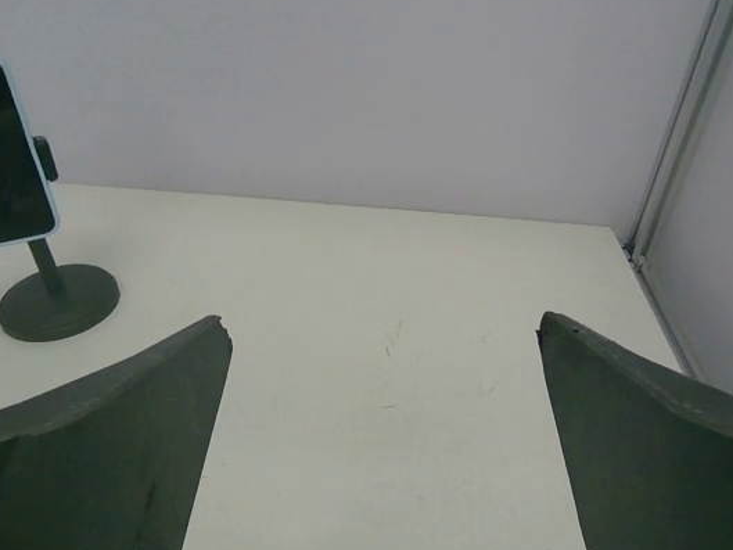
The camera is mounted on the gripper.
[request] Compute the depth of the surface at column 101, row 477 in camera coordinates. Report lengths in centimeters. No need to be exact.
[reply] around 9 cm
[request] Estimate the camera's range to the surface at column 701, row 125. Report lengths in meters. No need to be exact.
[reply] around 0.62 m
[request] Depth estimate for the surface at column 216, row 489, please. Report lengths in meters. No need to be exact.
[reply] around 0.41 m
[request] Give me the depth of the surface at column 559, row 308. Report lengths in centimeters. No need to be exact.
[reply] around 59 cm
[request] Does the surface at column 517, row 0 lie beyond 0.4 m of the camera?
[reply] yes
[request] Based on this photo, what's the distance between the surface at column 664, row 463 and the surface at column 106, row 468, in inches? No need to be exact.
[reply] around 3 in
